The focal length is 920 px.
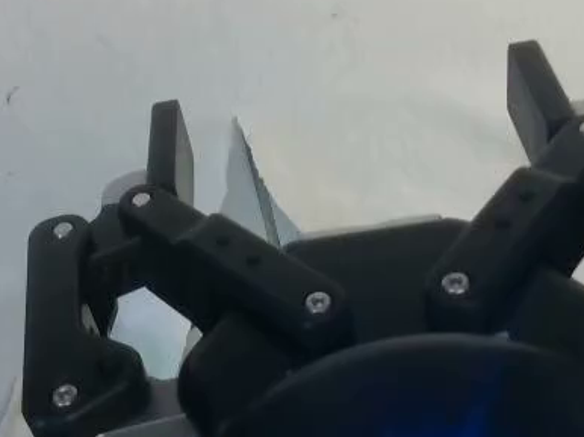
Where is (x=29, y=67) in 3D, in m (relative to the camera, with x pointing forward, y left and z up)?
(0.610, 0.176, 0.102)

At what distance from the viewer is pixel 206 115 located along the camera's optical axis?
0.646m

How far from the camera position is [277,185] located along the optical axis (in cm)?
68.7

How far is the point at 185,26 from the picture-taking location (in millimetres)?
601

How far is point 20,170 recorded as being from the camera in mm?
664

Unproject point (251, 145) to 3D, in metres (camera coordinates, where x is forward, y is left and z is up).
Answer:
(0.661, 0.029, 0.052)

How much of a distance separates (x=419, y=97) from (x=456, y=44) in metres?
0.045

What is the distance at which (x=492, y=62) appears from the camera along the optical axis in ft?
2.094

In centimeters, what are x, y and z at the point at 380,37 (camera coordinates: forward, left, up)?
(61.8, -5.8, 12.1)

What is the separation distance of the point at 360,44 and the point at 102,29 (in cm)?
17.2

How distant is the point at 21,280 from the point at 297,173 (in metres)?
0.244

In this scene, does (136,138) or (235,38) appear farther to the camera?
(136,138)

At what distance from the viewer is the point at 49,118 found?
637 millimetres

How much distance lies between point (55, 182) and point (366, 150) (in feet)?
0.759

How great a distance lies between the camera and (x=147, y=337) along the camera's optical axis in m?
0.783

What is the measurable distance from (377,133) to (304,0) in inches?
4.70

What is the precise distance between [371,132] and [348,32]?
0.272 feet

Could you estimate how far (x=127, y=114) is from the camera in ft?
2.100

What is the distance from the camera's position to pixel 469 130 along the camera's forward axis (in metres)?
0.673
